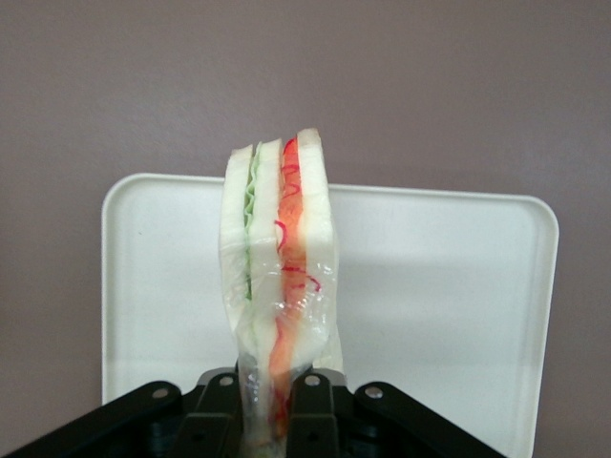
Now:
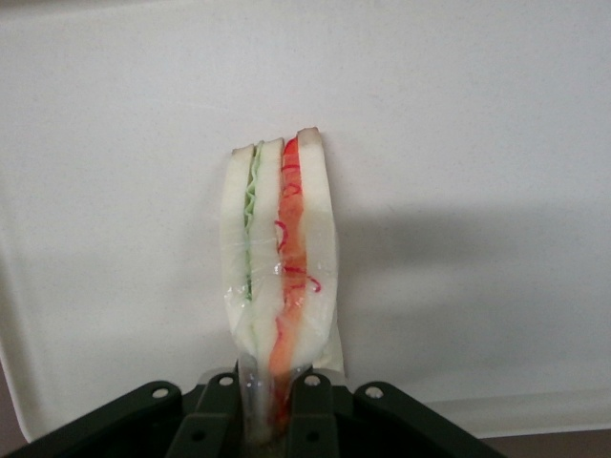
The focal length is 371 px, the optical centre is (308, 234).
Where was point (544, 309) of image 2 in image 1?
[466, 405]
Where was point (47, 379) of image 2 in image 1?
hidden
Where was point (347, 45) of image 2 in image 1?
[372, 234]
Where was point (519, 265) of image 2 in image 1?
[455, 376]
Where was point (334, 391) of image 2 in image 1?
on the gripper
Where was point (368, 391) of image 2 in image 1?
on the gripper
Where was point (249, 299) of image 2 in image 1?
moved
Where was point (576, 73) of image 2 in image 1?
[495, 270]
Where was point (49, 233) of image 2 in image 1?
[155, 319]
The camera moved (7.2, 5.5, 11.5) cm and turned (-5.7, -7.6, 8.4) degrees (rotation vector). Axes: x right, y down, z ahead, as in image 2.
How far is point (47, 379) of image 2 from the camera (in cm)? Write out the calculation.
Same point in image 1: hidden, so can't triangulate
Estimated depth ≈ 22.6 cm
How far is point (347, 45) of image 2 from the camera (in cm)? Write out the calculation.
Same point in image 1: (372, 234)
Lens distortion: small
With the camera's turn undone = (372, 234) rotated by (5.7, 7.6, -8.4) degrees = (421, 183)
Shift in y = 183 - 45 = 138 px
Pixels from centre = 183 - 234 = -51 px
Depth = (focal length × move down - pixels from centre × move ahead) / shift = (371 × 5.5 - (-51) × 11.5) / 138 = (2040.5 - (-586.5)) / 138 = 2627 / 138 = 19.0 cm
